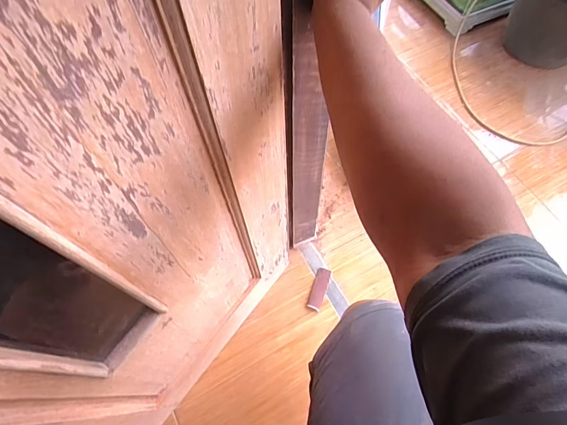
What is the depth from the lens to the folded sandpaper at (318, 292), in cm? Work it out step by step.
Edge pixels: (325, 268), (312, 310)
Real span across the view ≈ 10.2 cm
Span in pixels = √((325 - 312)² + (310 - 268)²) = 44 px
Focal length ≈ 370 px
Depth = focal length · real span / span in pixels = 370 · 10.2 / 44 = 85.8 cm
